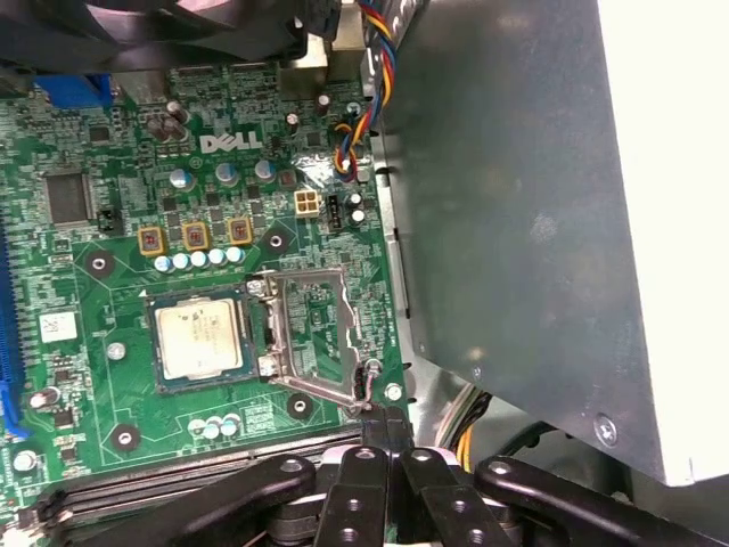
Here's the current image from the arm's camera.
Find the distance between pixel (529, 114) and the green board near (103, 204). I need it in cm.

17.5

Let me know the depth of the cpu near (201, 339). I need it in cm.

19.3

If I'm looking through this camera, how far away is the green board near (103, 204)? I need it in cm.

19.2

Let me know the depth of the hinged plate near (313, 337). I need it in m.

0.206

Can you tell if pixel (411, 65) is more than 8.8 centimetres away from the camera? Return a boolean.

true

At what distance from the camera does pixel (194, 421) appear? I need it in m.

0.197

